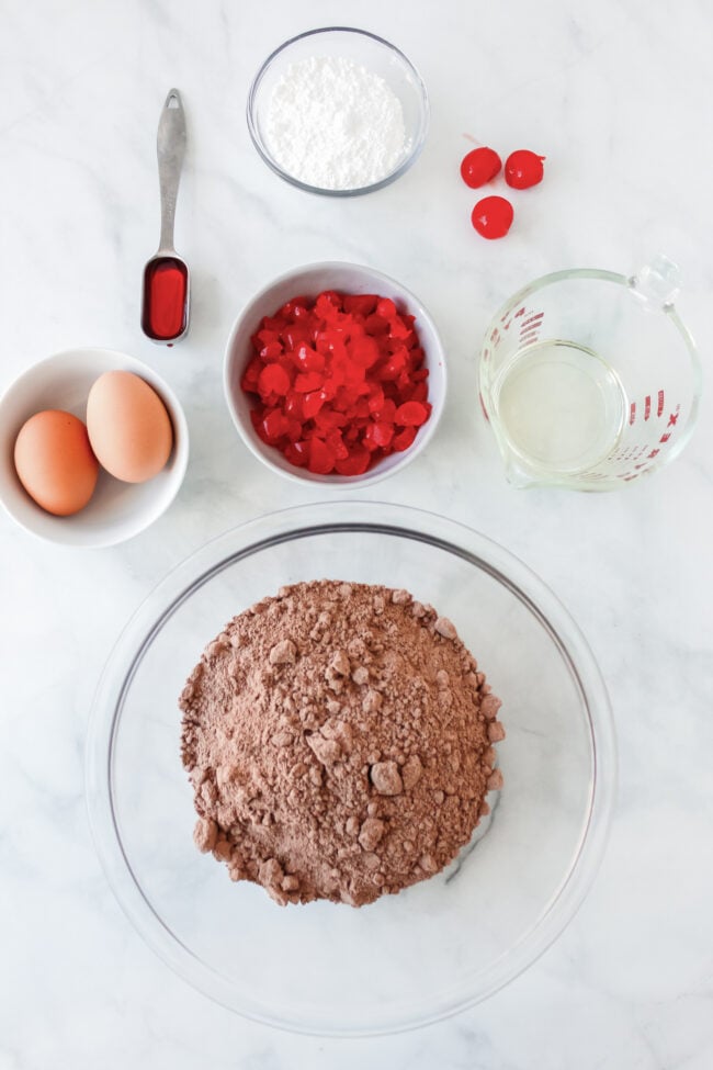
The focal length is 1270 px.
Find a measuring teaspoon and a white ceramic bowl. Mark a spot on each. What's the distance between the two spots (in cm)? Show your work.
Measuring teaspoon: at (166, 258), depth: about 65.4 cm
White ceramic bowl: at (312, 288), depth: about 64.6 cm
Gap in the image plane: about 7.7 cm
Depth gap = 65.4 - 64.6 = 0.8 cm
Distance = sqrt(gap in the image plane^2 + depth gap^2) = sqrt(7.7^2 + 0.8^2) = 7.7 cm
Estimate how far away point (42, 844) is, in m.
0.654
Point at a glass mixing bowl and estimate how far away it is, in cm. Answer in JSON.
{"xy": [429, 914], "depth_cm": 62.7}
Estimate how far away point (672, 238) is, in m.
0.672
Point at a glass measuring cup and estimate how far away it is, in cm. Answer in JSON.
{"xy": [591, 378], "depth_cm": 66.9}
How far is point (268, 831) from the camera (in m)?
0.567
